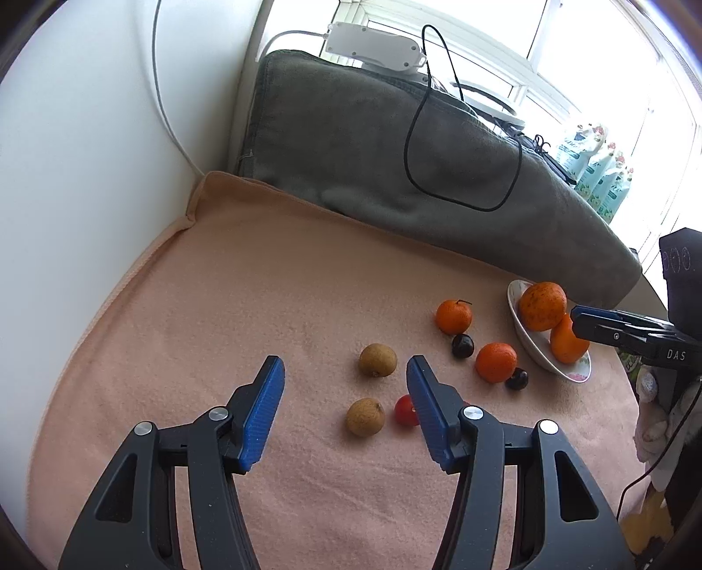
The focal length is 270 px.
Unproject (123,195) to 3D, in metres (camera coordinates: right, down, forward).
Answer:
(-0.165, -0.071, 0.139)

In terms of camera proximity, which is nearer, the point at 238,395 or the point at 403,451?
the point at 238,395

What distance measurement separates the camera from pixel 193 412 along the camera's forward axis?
0.133m

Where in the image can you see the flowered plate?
[541,343]

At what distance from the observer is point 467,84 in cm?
52.9

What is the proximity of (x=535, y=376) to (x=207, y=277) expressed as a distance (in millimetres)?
363

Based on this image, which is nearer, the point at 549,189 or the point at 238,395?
the point at 238,395

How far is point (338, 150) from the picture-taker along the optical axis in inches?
11.40

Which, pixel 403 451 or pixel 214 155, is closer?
pixel 403 451

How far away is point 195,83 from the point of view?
159mm

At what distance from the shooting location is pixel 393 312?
256 mm

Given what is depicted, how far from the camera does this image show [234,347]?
0.178 meters

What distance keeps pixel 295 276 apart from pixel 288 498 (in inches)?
7.40

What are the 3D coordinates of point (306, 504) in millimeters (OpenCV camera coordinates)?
(-22, 120, 115)

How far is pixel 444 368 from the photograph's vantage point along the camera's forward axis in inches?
8.80

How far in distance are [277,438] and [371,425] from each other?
0.190ft

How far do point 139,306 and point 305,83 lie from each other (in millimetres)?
281

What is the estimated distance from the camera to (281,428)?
14.7cm

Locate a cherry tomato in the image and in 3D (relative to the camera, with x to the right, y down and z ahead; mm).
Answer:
(404,410), at (40, 82, 169)
